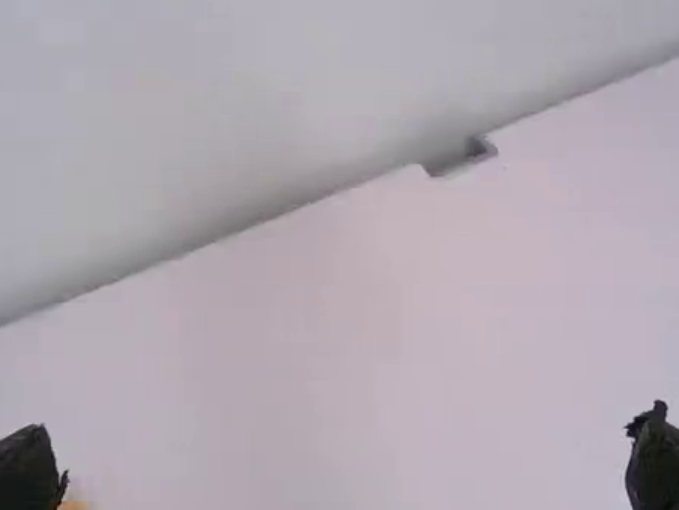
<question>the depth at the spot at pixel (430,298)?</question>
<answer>43.3 centimetres</answer>
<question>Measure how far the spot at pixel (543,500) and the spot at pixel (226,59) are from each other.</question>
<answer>36.4 centimetres</answer>
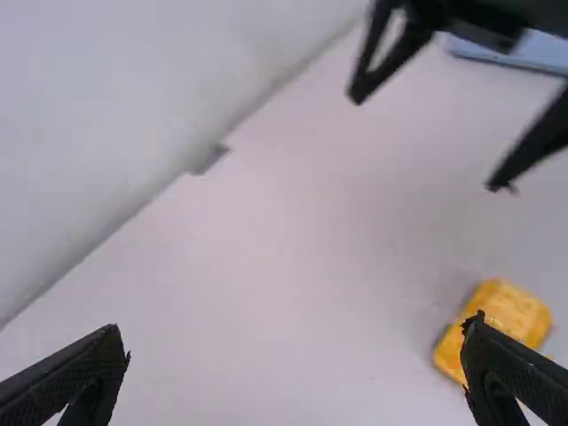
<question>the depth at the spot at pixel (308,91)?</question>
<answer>57.8 centimetres</answer>
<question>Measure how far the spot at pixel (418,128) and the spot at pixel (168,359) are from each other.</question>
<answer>41.6 centimetres</answer>
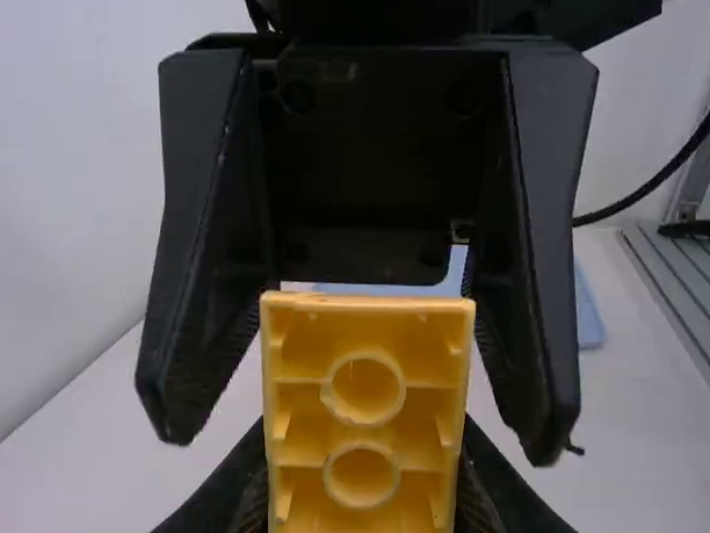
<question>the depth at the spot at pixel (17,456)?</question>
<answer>40.0 centimetres</answer>
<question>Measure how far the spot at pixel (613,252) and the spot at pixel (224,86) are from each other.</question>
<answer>86.3 centimetres</answer>
